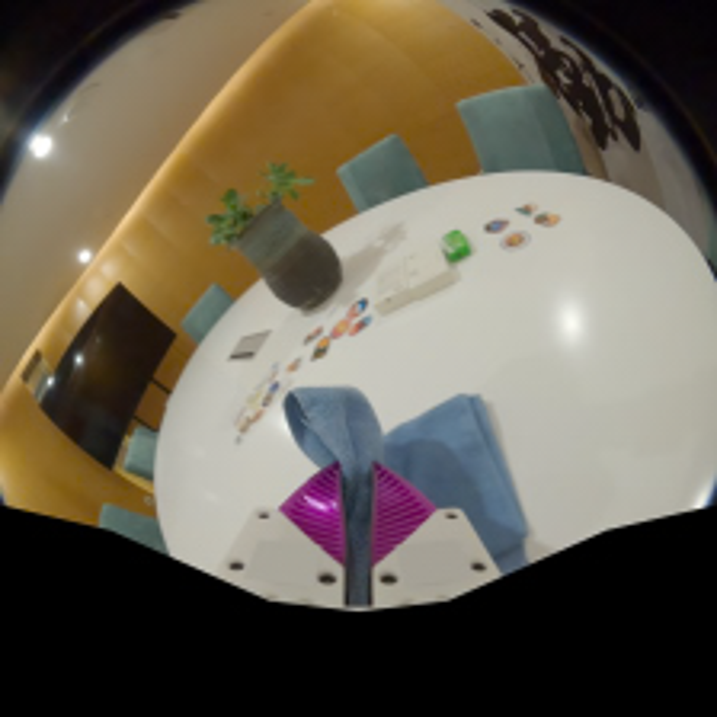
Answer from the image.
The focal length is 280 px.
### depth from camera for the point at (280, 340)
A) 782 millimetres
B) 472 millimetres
A

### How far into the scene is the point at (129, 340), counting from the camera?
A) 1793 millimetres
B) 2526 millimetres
B

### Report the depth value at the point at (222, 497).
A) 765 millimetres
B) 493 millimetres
B

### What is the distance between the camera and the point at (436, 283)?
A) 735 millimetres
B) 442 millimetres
B

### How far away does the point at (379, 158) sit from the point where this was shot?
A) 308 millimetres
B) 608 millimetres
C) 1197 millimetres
C

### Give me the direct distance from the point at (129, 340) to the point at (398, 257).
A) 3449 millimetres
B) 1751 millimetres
A

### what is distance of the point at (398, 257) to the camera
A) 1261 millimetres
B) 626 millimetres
B

